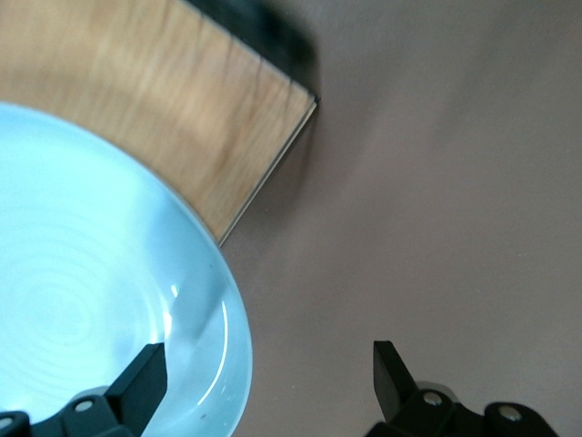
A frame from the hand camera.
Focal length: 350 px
The end effector reaches the plate @ (112, 269) with its fingertips after moving 6.6 cm left, 4.1 cm up and 1.1 cm back.
